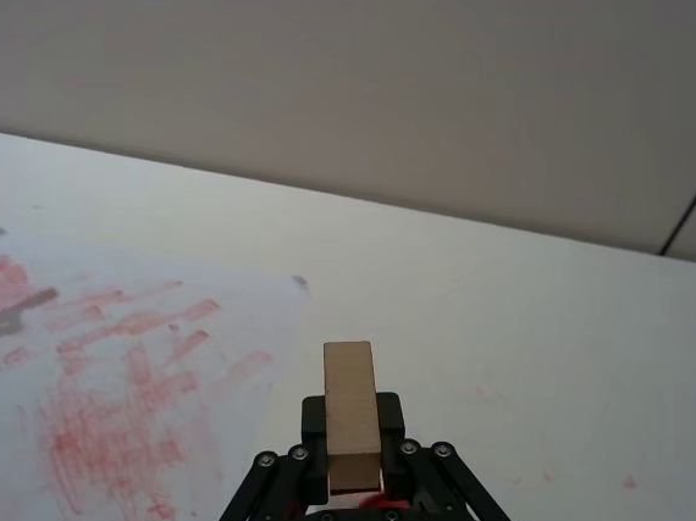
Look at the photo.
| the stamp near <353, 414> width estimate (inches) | 0.7 |
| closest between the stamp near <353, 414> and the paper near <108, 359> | stamp |
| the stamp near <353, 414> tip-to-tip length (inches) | 2.0 |
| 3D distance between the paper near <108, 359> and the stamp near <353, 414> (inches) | 7.5 |
